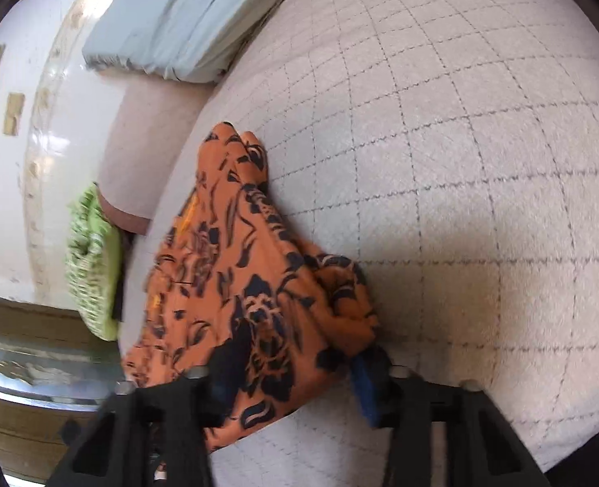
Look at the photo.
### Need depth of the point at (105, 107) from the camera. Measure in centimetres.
54.8 cm

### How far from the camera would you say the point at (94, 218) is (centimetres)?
57.0 cm

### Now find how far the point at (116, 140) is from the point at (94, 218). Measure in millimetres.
267 mm

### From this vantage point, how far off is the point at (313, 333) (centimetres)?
9.6 cm

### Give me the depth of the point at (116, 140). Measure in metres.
0.464 m

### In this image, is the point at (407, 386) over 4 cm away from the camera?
Yes

